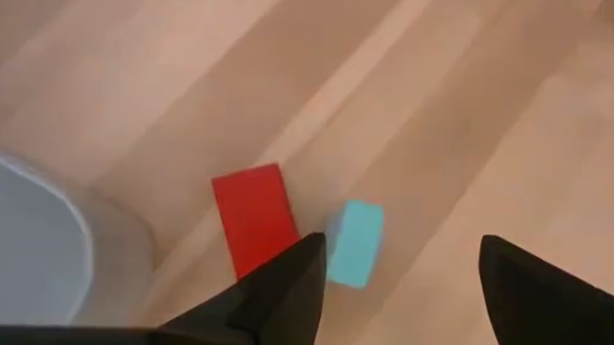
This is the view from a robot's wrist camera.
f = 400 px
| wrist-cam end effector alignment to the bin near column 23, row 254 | left: 16.1 centimeters, then down: 3.3 centimeters |
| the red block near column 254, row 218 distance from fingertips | 9.5 centimeters |
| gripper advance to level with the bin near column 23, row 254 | 5.5 centimeters |
